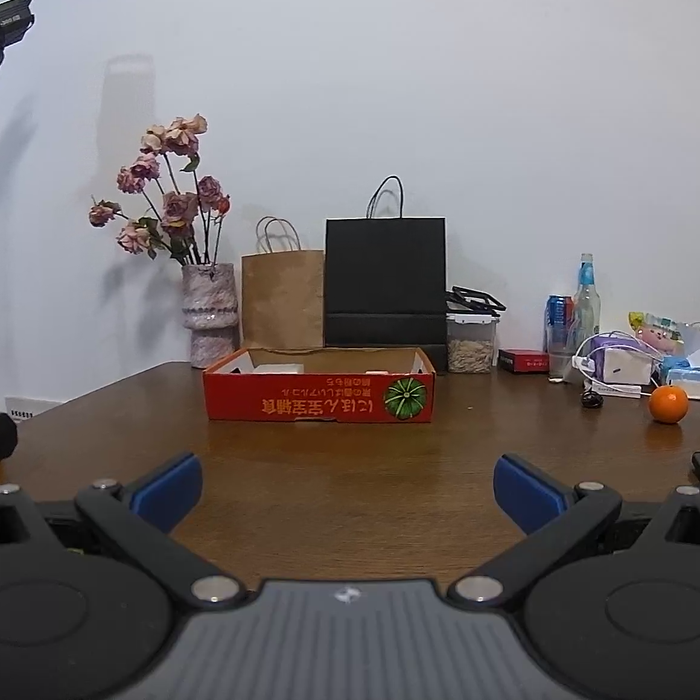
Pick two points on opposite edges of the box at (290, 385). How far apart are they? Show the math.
Real size ≈ 32.8 cm
Edges: (204, 385), (434, 385)
Size in the image = 434 − 204 = 230 px
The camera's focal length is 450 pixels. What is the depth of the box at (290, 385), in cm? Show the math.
Distance = focal length × real size / size in the image = 450 × 32.8 / 230 = 64.2 cm
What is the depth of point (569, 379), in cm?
81.5
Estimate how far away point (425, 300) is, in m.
0.919
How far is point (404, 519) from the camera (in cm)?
37.2
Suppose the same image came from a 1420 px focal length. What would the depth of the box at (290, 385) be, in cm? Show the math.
Distance = focal length × real size / size in the image = 1420 × 32.8 / 230 = 202.5 cm
